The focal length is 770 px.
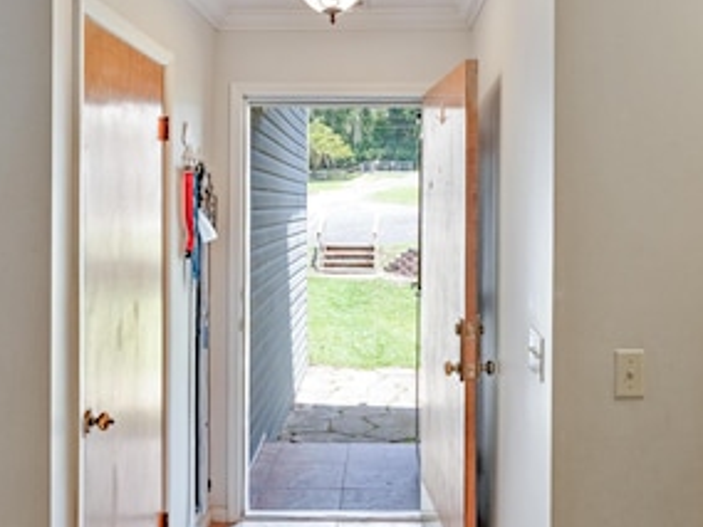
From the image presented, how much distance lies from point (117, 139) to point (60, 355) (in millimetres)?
666

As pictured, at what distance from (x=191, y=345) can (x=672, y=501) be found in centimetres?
223

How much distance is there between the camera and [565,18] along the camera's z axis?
1701 millimetres

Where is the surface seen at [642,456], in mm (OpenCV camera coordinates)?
(678, 445, 1774)

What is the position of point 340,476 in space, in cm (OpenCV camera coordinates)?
(-4, 115, 440)

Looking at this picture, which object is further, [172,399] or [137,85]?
[172,399]

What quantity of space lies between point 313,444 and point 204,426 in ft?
4.54

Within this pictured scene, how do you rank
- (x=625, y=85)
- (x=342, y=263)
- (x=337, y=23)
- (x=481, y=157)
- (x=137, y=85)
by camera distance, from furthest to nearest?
(x=342, y=263)
(x=337, y=23)
(x=481, y=157)
(x=137, y=85)
(x=625, y=85)

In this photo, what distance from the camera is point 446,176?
299 cm

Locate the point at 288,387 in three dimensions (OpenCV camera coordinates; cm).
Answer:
(-42, 86, 573)

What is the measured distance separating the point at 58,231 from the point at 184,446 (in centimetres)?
163

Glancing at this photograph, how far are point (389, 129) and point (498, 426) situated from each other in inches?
219

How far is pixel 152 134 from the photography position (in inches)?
107

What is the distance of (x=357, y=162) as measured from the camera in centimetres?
823

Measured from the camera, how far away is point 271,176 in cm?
490

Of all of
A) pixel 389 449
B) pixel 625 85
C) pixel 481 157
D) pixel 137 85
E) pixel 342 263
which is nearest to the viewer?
pixel 625 85

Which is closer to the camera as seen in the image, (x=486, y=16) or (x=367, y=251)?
(x=486, y=16)

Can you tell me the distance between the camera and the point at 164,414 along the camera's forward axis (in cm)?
307

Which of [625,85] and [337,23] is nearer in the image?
[625,85]

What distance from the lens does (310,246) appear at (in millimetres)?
8124

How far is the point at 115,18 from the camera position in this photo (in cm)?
229

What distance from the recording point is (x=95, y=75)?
2154 mm

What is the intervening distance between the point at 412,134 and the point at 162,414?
5.21 m
